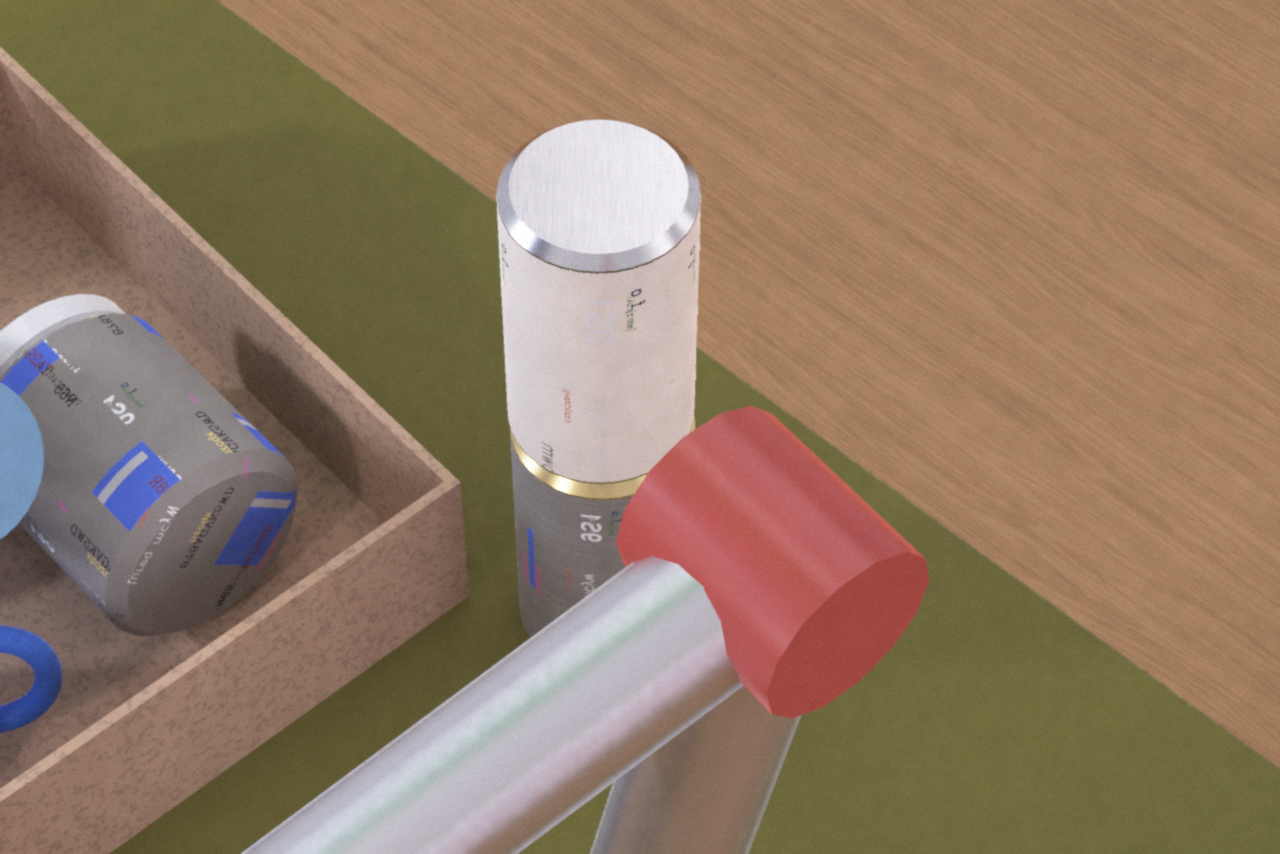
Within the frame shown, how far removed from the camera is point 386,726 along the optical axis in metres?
1.102

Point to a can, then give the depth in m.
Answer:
(599, 297), 0.934 m

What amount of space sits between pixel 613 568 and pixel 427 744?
13.81 inches

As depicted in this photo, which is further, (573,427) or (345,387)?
(345,387)

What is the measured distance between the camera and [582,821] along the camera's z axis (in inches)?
42.41

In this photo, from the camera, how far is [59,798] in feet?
3.349

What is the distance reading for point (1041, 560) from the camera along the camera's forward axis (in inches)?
76.97

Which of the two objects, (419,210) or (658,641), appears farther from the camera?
(419,210)

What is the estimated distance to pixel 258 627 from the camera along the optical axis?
3.420 feet

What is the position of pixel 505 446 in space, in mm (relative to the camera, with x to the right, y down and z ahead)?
(-54, 8, 1182)

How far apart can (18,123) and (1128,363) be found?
3.364ft

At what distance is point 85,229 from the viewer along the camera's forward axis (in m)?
1.244

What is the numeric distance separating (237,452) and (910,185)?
45.52 inches

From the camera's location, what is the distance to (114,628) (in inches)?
44.26

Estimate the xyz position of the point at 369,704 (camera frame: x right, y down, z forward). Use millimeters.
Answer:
(-103, 105, 1108)

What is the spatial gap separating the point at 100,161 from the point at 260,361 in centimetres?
10.7

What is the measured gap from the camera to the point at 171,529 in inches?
41.84

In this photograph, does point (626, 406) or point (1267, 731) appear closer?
point (626, 406)
